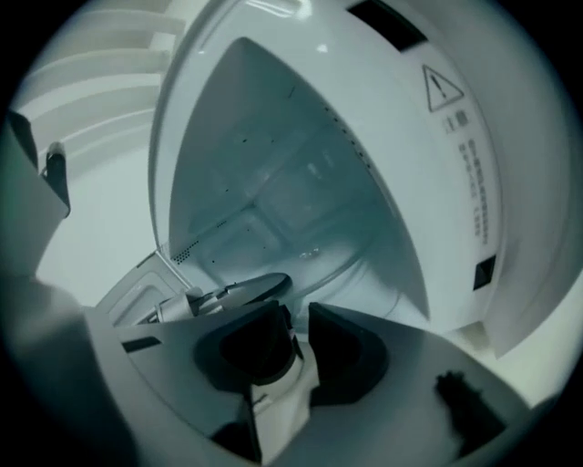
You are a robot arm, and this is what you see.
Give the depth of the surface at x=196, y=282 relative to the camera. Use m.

Around 0.207 m.

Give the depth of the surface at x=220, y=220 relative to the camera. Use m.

Around 0.280 m.

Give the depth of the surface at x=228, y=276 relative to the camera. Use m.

Around 0.268 m.

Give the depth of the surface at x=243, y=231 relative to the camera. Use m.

Around 0.336 m.

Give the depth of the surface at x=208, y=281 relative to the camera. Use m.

Around 0.223 m.

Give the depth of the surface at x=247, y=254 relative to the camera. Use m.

Around 0.323 m.

